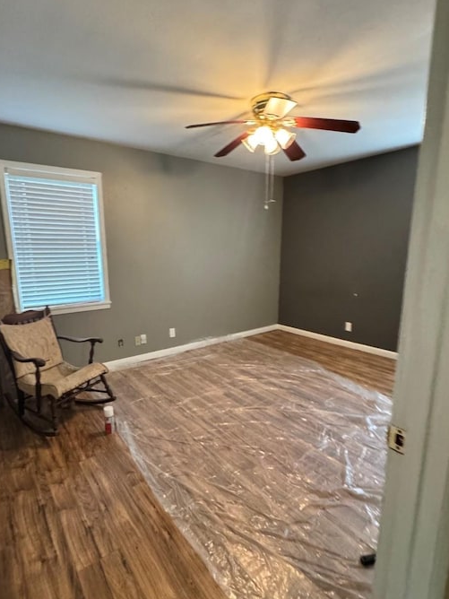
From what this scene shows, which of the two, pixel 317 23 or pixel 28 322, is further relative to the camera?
pixel 28 322

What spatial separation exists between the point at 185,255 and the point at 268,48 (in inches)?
103

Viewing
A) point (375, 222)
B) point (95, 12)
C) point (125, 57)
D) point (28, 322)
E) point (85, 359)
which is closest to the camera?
point (95, 12)

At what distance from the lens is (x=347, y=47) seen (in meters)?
1.88

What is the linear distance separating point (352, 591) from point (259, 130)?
2764 mm

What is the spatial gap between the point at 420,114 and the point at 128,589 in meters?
3.95

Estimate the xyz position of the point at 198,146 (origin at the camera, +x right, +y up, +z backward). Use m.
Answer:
(-0.31, 1.72, -3.57)

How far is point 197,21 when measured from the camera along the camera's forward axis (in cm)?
161

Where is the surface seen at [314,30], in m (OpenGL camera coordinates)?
(0.46, 1.40, -1.71)

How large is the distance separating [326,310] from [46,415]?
3911mm

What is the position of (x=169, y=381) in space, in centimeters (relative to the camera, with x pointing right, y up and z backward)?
(-60, -89, -331)

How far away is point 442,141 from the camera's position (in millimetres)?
598

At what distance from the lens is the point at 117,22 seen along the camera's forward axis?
159 cm

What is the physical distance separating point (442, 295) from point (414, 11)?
1.75m

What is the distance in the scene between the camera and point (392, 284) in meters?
4.15

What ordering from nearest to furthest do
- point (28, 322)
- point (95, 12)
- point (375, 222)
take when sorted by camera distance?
point (95, 12), point (28, 322), point (375, 222)

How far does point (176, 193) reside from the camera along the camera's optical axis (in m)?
3.98

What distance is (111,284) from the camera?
3594mm

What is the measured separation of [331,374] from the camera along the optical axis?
360cm

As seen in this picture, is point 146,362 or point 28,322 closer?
point 28,322

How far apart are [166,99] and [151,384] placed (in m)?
2.58

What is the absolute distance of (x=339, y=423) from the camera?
2592 millimetres

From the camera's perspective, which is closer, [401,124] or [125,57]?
[125,57]
